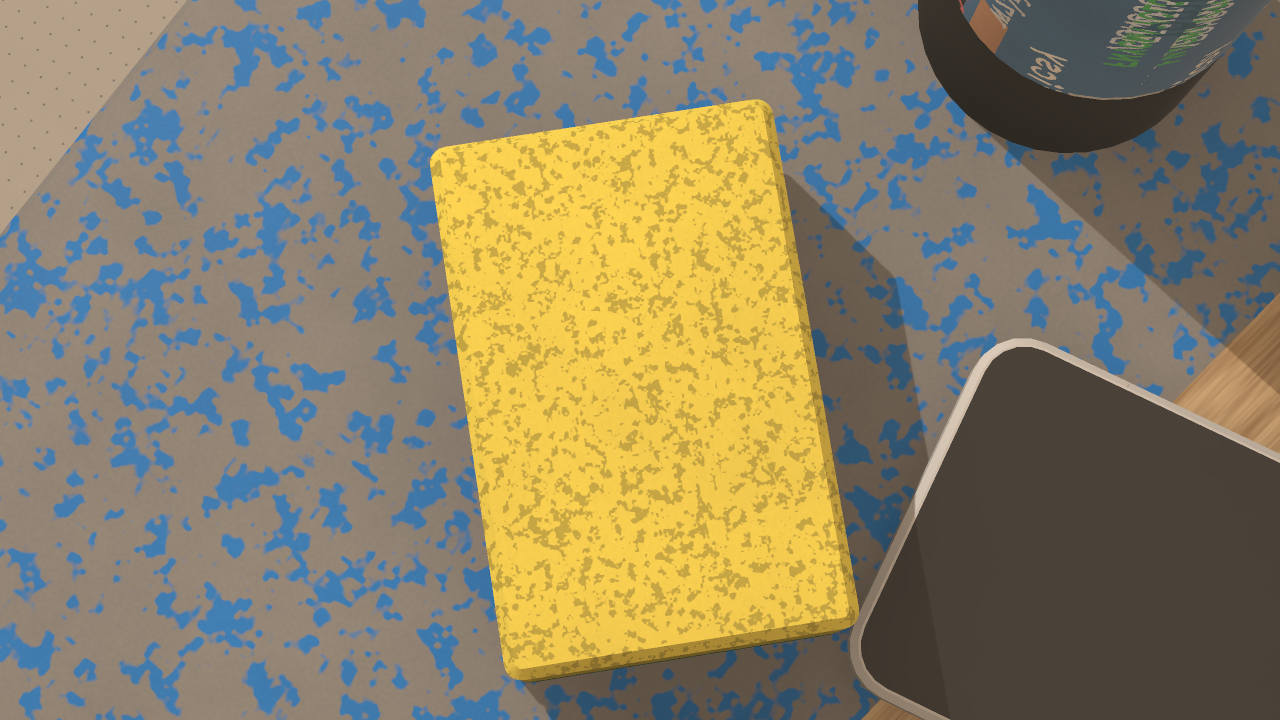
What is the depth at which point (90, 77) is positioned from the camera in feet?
4.101

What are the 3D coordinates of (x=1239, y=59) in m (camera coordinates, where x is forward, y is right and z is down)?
(0.455, 0.122, -0.061)

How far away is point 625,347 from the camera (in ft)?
1.350

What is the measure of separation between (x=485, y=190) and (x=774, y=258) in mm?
55

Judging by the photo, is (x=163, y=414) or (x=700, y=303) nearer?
(x=700, y=303)

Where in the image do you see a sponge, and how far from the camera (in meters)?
(642, 392), 0.410 meters

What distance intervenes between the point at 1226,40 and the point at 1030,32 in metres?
0.034

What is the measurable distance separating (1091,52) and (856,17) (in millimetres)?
79

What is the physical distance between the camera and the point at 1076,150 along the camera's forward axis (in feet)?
1.476

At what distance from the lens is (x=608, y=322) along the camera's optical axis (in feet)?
1.352

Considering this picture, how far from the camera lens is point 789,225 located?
0.417 meters

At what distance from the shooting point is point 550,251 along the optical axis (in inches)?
16.31

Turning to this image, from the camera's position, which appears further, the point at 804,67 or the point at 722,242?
the point at 804,67

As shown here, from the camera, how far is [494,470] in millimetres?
408

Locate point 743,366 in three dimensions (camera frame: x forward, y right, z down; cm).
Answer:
(41.1, 1.9, 0.1)

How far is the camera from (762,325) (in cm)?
41.2

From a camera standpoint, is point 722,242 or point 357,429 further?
point 357,429

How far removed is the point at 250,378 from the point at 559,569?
8.2 cm
